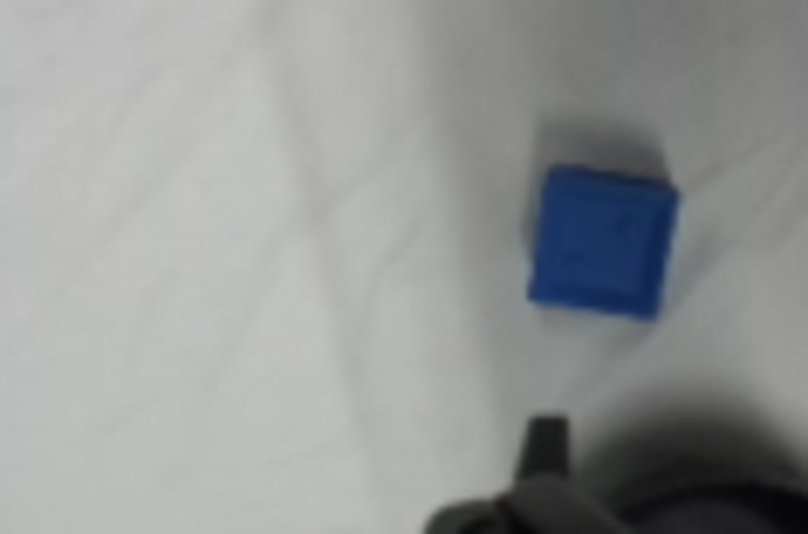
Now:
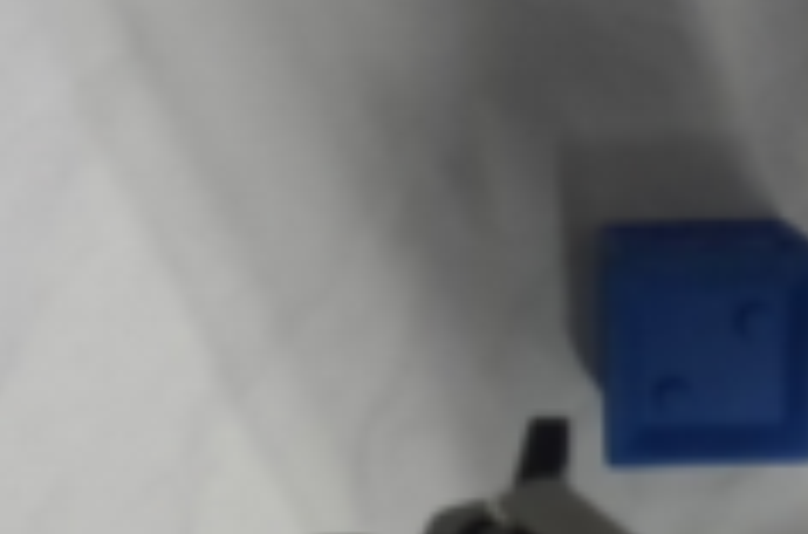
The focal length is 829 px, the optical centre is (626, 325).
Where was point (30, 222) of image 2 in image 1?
[196, 95]
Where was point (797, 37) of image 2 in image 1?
[696, 69]
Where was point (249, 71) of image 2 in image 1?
[353, 27]
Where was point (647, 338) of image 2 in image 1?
[563, 226]
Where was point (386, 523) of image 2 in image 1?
[380, 337]
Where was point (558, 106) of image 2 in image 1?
[540, 83]
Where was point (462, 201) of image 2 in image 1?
[469, 132]
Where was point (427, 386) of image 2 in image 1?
[424, 249]
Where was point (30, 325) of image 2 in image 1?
[180, 160]
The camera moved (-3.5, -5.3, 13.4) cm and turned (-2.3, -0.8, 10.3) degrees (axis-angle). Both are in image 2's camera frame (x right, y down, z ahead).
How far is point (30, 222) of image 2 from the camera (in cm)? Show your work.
Match in image 1: (196, 95)
Lens distortion: small
Without the rotation = (196, 95) rotated by (2.3, 0.8, -10.3) degrees = (169, 141)
Shift in x = 169 − 30 = 139 px
Pixels from centre = 169 − 626 = -457 px
Depth = (focal length × move right − pixels from centre × move ahead) ÷ shift = (829 × (-3.5) − (-457) × 13.4) ÷ 139 = (-2901.5 − (-6123.8)) ÷ 139 = 3222.3 ÷ 139 = 23.2 cm
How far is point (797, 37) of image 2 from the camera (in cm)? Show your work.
Match in image 1: (696, 69)
Lens distortion: small
Without the rotation = (696, 69) rotated by (2.3, 0.8, -10.3) degrees = (658, 22)
Shift in x = 658 − 797 = -139 px
Pixels from centre = 658 − 626 = 32 px
Depth = (focal length × move right − pixels from centre × move ahead) ÷ shift = (829 × (-3.5) − 32 × 13.4) ÷ (-139) = (-2901.5 − 428.8) ÷ (-139) = -3330.3 ÷ (-139) = 24.0 cm
